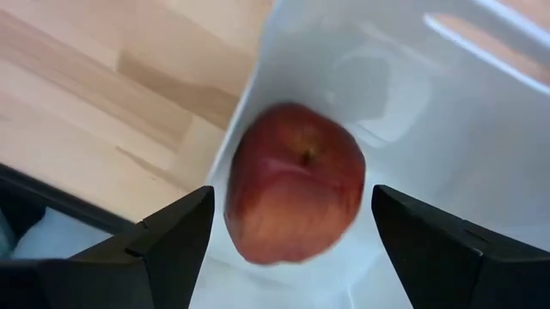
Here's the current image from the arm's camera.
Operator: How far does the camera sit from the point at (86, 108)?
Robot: 6.5 in
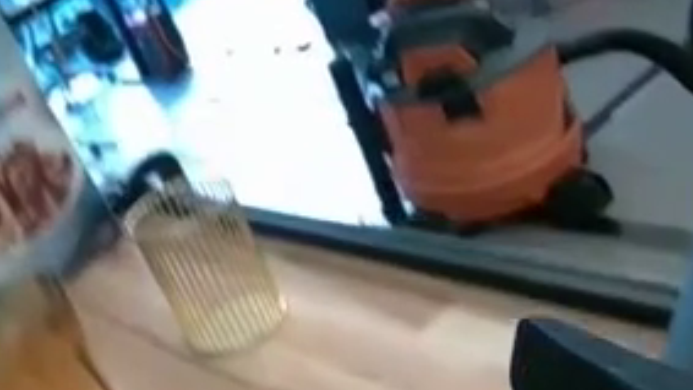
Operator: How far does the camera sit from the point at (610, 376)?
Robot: 3.6 in
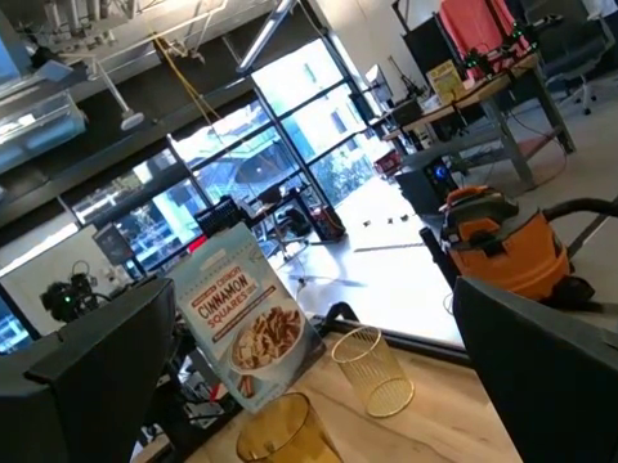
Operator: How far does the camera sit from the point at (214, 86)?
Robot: 192.8 in
